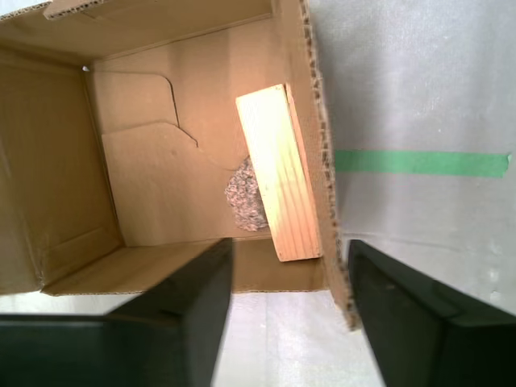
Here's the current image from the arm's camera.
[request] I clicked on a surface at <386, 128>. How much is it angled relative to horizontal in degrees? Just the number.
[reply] 0
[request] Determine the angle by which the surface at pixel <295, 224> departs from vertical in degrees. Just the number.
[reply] 85
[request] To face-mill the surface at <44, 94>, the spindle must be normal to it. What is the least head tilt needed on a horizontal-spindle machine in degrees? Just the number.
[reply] 0
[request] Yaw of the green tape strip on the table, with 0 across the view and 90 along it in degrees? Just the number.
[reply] 0
